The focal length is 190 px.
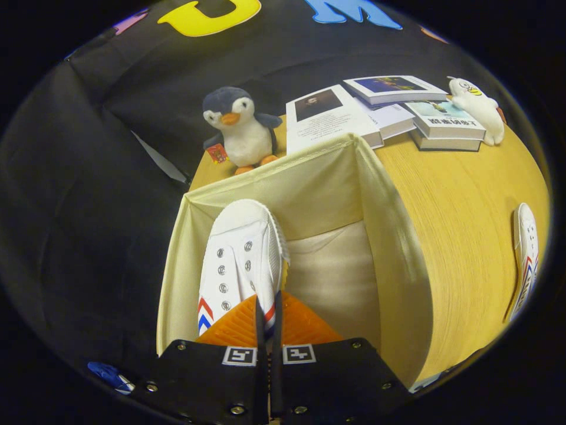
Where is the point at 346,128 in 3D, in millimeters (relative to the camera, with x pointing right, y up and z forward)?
(108, 159, 281)

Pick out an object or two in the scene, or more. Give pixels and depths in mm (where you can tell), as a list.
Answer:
- wooden table [451, 212]
- small white toy [477, 108]
- white shoe [239, 259]: 143 mm
- open cream fabric storage box [392, 247]
- plush penguin [237, 127]: 347 mm

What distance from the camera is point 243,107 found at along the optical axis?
0.308 m

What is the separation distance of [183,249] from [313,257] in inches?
7.49

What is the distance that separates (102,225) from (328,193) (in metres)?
0.780

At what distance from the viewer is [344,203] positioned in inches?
9.43

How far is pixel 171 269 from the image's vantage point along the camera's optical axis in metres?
0.165

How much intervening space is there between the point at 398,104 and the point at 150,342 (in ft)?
4.033

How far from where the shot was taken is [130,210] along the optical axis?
2.017 feet

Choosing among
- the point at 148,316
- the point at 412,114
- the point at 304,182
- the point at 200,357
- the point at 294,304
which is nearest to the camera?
the point at 200,357

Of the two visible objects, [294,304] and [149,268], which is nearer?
[294,304]

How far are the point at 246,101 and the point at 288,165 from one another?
23.4 cm

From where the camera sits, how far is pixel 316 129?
320mm

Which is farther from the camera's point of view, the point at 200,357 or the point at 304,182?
the point at 304,182

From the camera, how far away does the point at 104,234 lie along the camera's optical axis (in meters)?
0.492

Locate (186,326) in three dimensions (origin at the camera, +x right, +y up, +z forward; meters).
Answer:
(-0.093, -0.130, 0.142)

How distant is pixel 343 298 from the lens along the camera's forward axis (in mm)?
239

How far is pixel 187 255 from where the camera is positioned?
0.190 m
